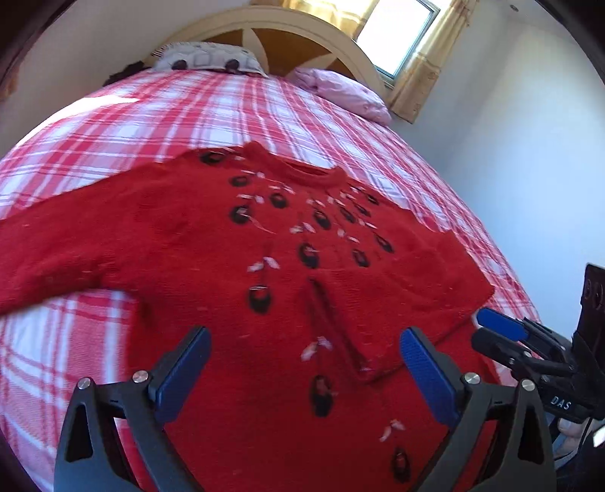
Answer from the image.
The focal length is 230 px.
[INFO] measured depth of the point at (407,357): 0.100 m.
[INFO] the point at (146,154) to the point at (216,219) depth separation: 0.032 m.
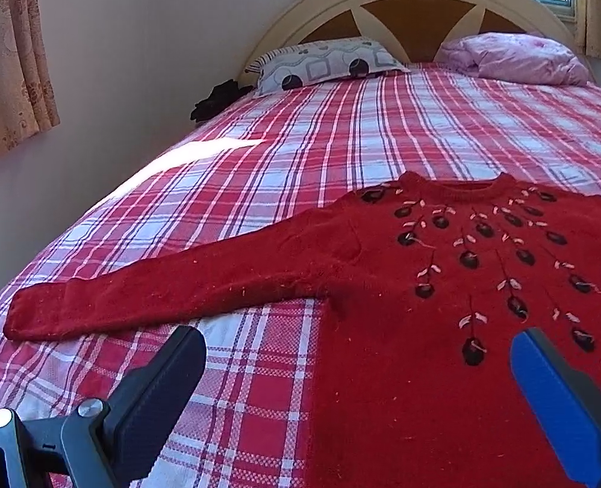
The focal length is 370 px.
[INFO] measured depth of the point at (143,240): 0.486 m.
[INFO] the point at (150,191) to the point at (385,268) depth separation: 0.280 m.
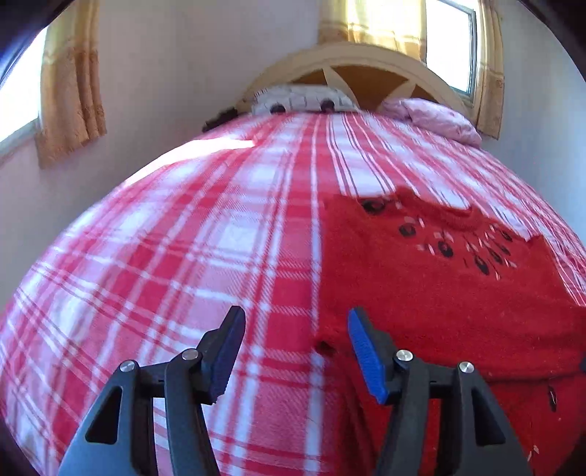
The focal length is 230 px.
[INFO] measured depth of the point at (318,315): 0.151 m.
